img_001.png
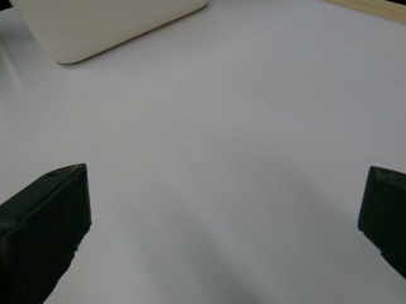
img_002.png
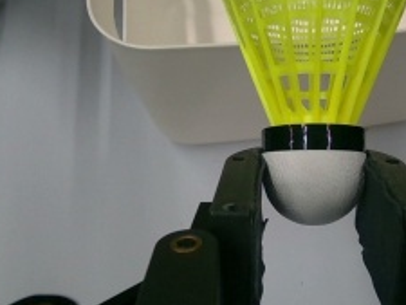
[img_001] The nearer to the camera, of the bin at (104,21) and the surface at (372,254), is the surface at (372,254).
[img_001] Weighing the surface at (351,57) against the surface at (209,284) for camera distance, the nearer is the surface at (209,284).
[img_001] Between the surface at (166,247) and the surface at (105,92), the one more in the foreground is the surface at (166,247).
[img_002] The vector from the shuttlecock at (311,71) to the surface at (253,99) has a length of 17.8 cm.
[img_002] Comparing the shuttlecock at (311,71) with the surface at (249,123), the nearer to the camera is the shuttlecock at (311,71).
